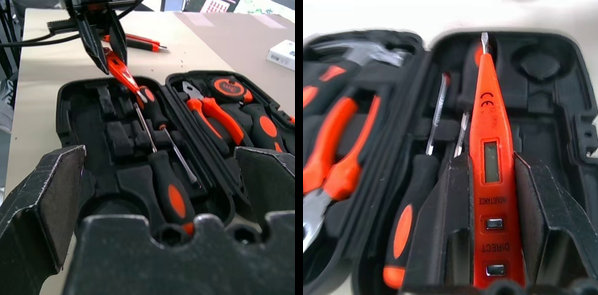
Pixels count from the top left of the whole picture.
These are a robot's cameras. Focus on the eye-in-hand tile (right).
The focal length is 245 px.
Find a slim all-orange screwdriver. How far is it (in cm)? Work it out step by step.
Pixel: (487, 160)
Edge pixels: (472, 160), (513, 159)
Span in pixels = sqrt((513 - 472)**2 + (160 - 159)**2) = 41 px
Real span ~ 1.5 cm
Depth = focal length * real span / span in pixels = 245 * 1.5 / 41 = 9.0 cm
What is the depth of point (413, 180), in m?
0.16
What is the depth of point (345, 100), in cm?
20.4
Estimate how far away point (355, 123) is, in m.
0.20
